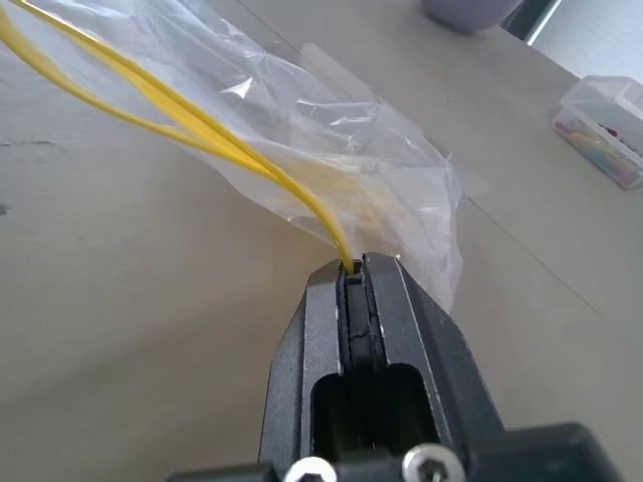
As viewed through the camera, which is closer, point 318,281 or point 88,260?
point 318,281

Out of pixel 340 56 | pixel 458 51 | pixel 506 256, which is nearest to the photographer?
pixel 506 256

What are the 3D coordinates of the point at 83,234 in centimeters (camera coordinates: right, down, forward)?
(-7.2, -0.2, 12.3)

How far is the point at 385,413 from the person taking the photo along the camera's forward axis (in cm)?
6.2

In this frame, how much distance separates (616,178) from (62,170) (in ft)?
1.35

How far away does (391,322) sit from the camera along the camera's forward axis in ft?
0.22

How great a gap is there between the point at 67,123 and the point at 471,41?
0.44 m

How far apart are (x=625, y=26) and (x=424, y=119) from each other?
0.70m

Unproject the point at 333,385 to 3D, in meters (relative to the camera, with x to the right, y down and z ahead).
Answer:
(0.003, 0.022, 0.061)

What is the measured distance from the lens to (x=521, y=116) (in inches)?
14.06

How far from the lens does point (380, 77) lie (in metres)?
0.28

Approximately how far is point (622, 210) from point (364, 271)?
1.108 ft

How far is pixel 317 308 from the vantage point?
0.237ft

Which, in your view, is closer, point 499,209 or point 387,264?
point 387,264

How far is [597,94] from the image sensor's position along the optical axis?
0.35 metres

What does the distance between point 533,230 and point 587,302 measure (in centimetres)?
4.9

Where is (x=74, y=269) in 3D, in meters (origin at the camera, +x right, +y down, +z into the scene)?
(-0.071, 0.008, 0.115)

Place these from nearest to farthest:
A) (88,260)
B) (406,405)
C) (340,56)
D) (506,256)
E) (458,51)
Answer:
1. (406,405)
2. (88,260)
3. (506,256)
4. (340,56)
5. (458,51)

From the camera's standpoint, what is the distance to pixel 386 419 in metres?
0.06

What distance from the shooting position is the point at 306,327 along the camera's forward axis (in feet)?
0.23

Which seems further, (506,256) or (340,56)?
(340,56)

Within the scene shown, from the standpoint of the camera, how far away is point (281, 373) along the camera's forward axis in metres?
0.06

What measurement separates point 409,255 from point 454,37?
0.40 m
